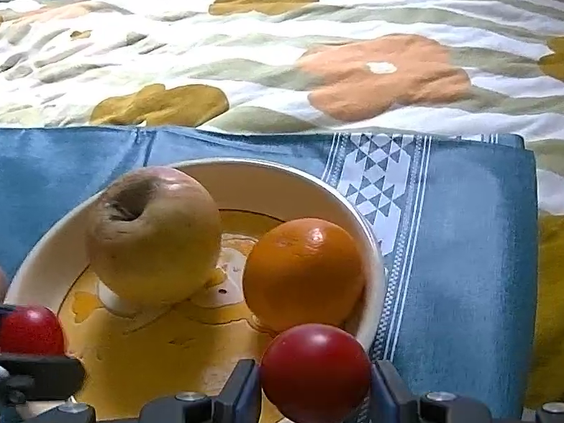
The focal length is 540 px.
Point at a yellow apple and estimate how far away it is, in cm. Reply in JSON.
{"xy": [153, 227], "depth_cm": 24.9}
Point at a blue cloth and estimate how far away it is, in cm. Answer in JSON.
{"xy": [449, 211], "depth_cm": 32.2}
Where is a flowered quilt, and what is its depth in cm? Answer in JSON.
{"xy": [305, 48], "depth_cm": 93.0}
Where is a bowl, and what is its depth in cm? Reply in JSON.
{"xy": [273, 191], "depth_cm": 32.3}
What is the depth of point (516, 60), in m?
0.85
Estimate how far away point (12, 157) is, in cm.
43.5
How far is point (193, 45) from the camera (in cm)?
102.0
